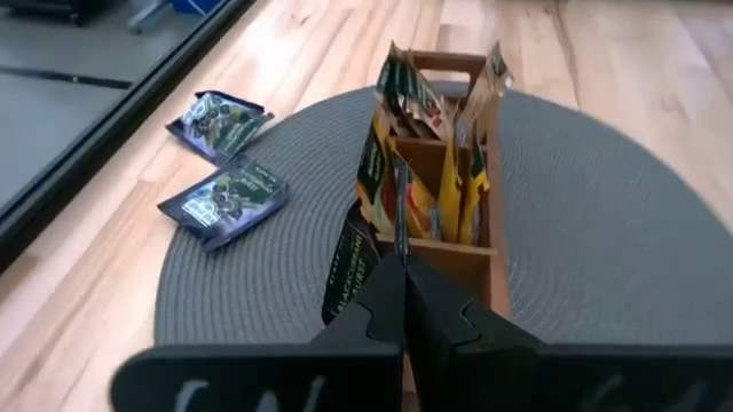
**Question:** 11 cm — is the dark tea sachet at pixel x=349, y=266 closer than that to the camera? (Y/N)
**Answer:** N

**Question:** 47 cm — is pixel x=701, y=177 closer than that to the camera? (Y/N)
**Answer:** Y

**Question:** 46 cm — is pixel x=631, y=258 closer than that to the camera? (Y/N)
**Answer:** Y

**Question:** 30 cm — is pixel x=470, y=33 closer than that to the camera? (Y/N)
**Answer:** N

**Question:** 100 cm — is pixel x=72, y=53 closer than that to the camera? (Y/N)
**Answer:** N

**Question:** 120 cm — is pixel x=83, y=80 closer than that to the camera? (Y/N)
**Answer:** N

